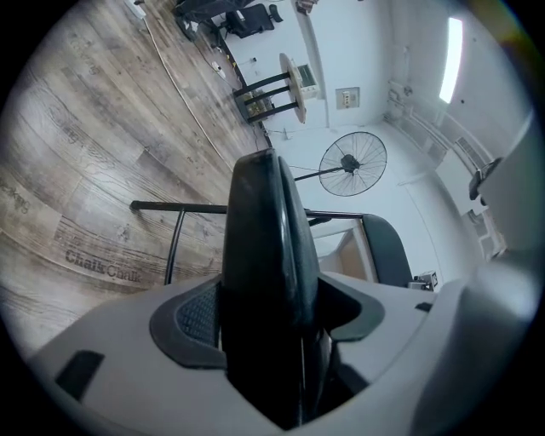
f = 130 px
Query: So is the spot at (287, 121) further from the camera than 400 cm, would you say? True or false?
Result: false
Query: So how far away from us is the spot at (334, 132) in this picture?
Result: The spot at (334, 132) sits about 256 cm away.
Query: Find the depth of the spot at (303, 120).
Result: About 177 cm.
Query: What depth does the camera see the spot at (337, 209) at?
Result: It's about 189 cm away.
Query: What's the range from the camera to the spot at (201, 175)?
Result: Maybe 59 cm.
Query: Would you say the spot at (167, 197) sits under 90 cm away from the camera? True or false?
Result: true
